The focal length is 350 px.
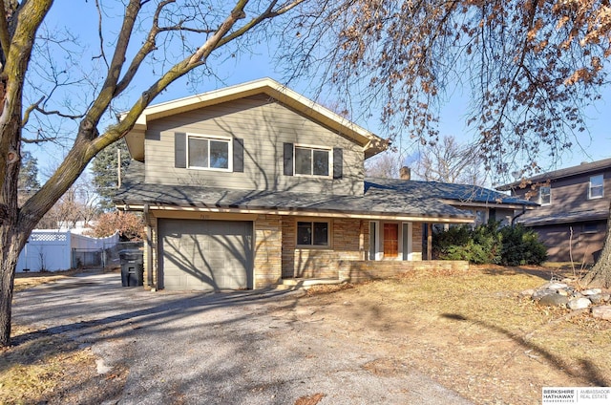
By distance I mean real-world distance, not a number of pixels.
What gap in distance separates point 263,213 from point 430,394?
7335mm

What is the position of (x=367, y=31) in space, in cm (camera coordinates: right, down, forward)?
(109, -303, 628)

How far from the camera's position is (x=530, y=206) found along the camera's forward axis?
17.3 metres

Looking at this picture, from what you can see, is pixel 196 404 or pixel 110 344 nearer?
pixel 196 404

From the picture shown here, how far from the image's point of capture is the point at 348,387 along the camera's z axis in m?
3.70

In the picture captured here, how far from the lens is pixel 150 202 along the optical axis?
29.6 feet

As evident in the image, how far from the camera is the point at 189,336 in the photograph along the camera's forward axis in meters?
5.66

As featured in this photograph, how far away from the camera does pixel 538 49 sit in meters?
5.88

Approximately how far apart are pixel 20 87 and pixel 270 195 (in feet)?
23.4

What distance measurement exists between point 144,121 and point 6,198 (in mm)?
5816

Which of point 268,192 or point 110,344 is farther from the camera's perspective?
point 268,192

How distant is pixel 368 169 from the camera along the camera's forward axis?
35000 millimetres

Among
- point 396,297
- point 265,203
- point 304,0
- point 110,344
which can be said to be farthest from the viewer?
point 265,203

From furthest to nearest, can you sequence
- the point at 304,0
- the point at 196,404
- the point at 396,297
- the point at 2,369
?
the point at 396,297
the point at 304,0
the point at 2,369
the point at 196,404

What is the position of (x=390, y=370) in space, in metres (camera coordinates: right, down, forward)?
(1.01, 1.99, 4.21)

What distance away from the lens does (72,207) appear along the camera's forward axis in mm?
32656

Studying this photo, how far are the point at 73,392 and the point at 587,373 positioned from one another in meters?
5.35

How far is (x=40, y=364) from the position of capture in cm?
426

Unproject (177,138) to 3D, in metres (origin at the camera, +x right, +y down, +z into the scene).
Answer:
(-3.88, -1.92, 10.73)

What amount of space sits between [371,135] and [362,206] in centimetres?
247

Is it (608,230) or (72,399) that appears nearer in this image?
(72,399)

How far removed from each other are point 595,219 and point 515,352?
17727mm

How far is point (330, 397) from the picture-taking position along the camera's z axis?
3453mm
